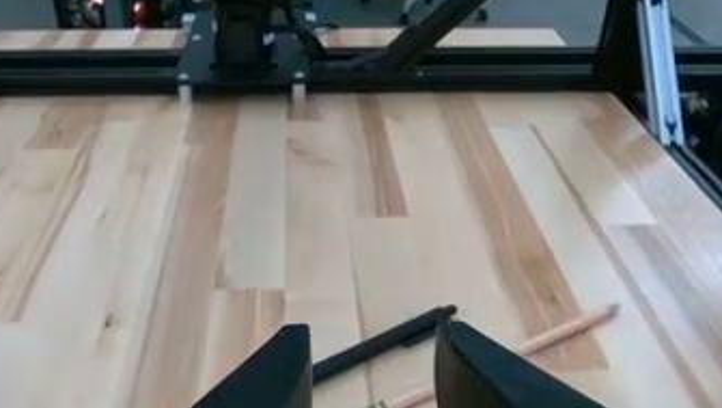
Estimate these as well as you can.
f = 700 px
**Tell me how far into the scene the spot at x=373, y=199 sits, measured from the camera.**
525 mm.

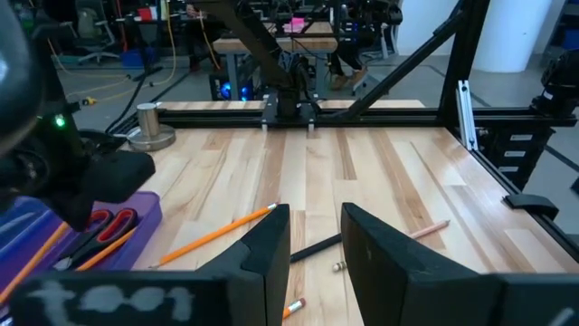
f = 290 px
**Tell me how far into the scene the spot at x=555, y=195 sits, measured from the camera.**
1897 mm.

